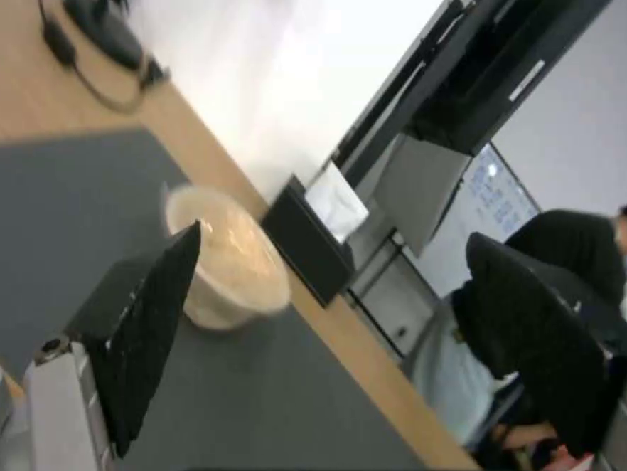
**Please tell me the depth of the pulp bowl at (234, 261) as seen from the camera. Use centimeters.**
Close to 45.4 centimeters.

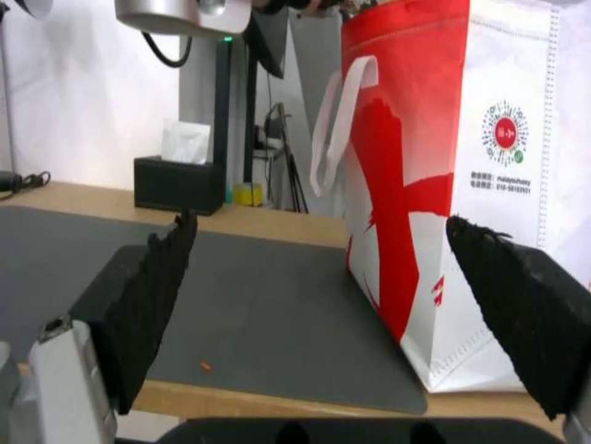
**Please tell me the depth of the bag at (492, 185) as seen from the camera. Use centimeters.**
Close to 26.7 centimeters.

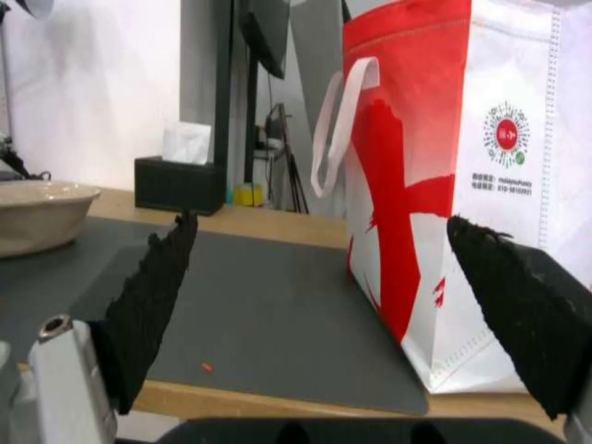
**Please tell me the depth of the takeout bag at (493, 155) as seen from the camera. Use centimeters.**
Close to 26.6 centimeters.

